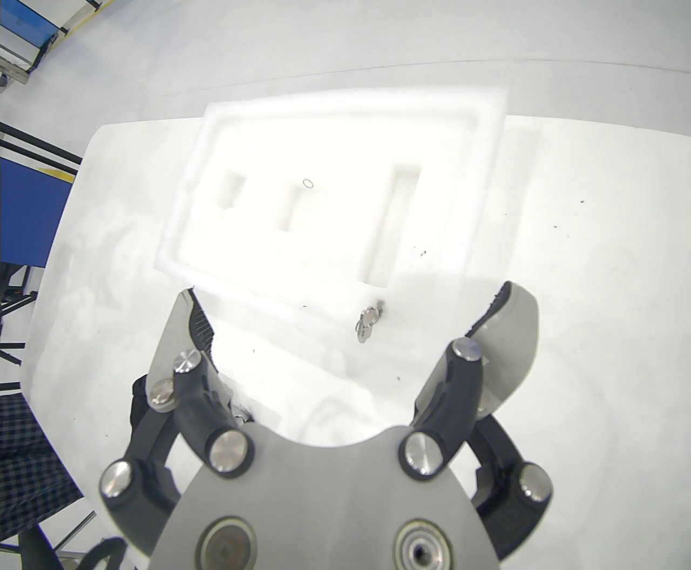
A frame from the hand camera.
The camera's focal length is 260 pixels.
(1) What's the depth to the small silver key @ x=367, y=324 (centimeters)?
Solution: Roughly 17.0 centimeters.
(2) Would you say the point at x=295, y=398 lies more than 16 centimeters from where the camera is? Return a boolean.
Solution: True
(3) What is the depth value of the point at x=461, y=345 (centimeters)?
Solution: That's 8.1 centimeters.
